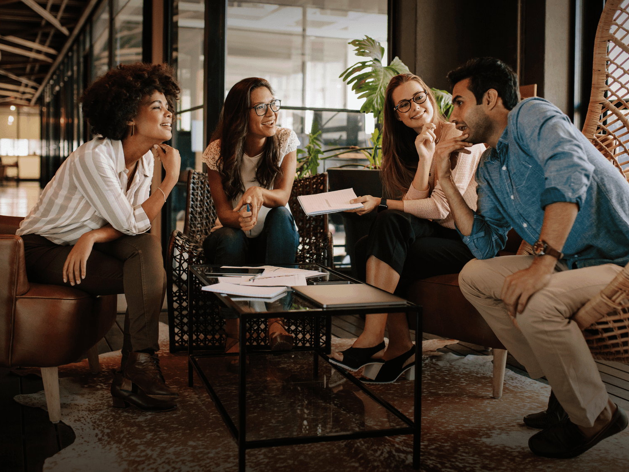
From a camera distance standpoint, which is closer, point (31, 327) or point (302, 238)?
point (31, 327)

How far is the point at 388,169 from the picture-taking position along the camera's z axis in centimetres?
246

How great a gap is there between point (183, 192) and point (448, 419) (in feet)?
10.4

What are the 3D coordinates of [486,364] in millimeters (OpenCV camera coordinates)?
(707, 526, 2377)

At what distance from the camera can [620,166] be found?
6.16 ft

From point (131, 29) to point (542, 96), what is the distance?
12.9 ft

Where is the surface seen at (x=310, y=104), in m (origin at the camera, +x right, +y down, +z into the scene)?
(-0.03, -0.95, 4.23)

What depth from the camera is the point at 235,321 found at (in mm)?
2245

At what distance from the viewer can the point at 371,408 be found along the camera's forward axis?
1.53m

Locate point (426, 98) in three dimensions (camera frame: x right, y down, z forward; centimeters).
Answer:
(45, -55, 234)

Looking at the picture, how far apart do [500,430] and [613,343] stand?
1.52 ft

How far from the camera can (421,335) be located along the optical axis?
1390 mm

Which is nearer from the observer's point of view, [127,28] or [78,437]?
[78,437]

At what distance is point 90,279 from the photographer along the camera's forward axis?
6.19 ft

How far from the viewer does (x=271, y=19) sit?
14.1ft

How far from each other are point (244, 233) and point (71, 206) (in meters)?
0.70

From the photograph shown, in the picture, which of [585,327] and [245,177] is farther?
[245,177]

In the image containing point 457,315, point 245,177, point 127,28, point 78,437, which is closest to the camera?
point 78,437

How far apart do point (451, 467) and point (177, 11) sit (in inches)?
153

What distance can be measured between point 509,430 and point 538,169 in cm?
75

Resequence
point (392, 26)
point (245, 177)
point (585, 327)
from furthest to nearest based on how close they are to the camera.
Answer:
point (392, 26) > point (245, 177) > point (585, 327)

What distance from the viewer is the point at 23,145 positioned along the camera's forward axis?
80.4 ft

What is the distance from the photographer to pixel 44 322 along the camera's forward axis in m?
1.71
